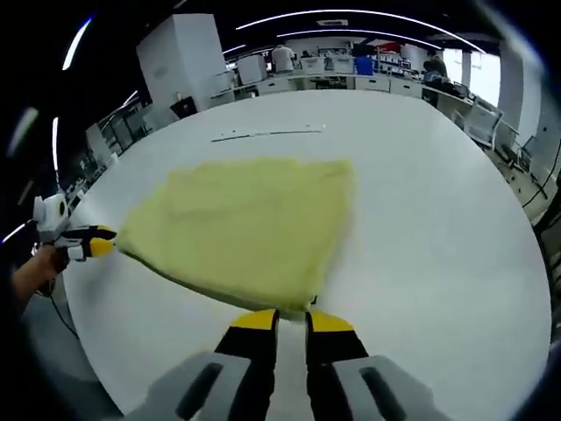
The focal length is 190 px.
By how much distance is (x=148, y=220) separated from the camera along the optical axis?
0.236 metres

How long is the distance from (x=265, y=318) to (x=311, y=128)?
376mm

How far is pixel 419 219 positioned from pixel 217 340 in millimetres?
226

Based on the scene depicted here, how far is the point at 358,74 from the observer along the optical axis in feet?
4.550

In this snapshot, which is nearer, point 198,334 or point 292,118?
point 198,334

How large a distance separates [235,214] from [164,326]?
148 millimetres

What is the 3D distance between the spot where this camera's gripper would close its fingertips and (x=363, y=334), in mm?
52

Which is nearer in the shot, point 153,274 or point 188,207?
point 153,274

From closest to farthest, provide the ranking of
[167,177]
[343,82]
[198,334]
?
1. [198,334]
2. [167,177]
3. [343,82]

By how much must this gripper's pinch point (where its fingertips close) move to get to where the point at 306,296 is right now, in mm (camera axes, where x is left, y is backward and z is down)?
(-1, -4, -2)

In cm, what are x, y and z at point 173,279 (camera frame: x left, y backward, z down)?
(12.5, -16.6, 5.8)

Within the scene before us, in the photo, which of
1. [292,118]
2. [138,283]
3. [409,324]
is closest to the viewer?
[409,324]

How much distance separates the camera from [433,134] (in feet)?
0.979

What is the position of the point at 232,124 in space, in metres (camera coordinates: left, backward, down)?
(0.175, -0.491, -0.310)

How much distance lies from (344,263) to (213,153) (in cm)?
36.0

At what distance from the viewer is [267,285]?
0.468 feet

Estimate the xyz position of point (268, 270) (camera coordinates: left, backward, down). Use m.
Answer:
(0.017, -0.151, 0.038)

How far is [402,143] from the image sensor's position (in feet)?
0.899

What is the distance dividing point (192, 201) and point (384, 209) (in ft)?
0.828

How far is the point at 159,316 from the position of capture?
0.139m

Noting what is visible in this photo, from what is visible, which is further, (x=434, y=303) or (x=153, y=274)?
(x=153, y=274)

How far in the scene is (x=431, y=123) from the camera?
13.75 inches

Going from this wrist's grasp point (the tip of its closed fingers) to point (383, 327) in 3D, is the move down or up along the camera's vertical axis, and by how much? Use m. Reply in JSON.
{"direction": "down", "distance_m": 0.020}

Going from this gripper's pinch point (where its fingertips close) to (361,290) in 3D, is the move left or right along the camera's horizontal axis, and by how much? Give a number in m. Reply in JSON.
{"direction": "right", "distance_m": 0.046}

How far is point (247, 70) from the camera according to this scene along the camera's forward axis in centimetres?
161.8

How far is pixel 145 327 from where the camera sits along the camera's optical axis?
129mm

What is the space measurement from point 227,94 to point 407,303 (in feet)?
9.919
